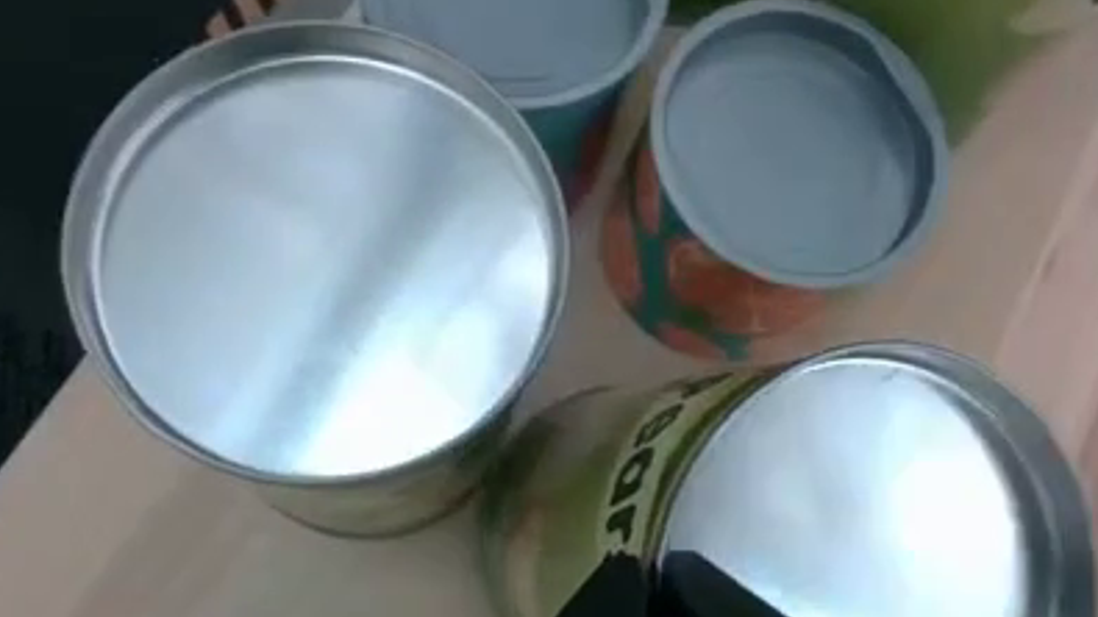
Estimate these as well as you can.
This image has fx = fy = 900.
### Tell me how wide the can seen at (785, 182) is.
58 mm

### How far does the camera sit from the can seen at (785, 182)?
180 mm

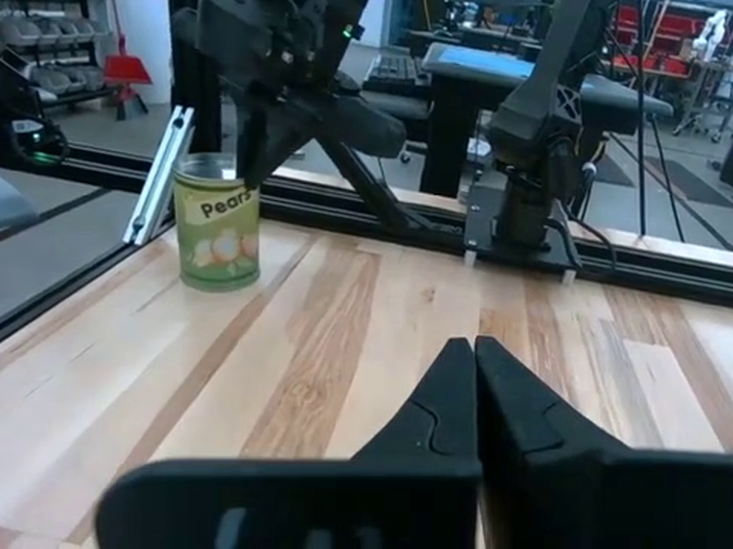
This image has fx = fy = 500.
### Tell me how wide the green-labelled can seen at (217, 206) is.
62 mm

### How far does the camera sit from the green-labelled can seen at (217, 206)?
390 mm

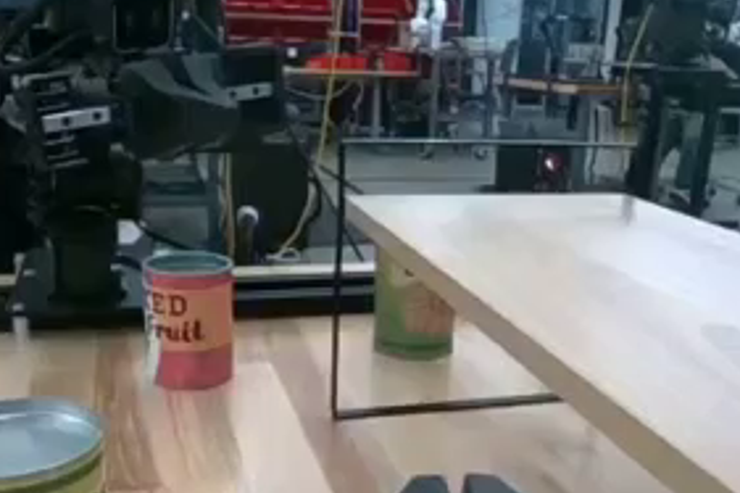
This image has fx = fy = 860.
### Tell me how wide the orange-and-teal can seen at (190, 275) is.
60 mm

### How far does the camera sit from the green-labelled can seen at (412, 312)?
674 mm

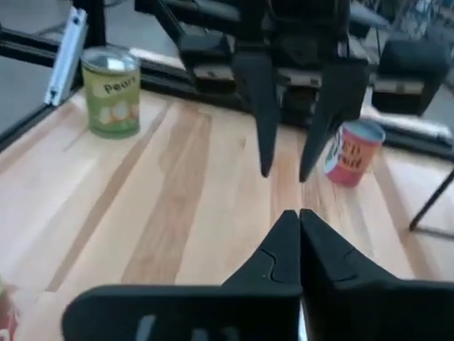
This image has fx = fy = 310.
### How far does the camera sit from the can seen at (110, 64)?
379 mm

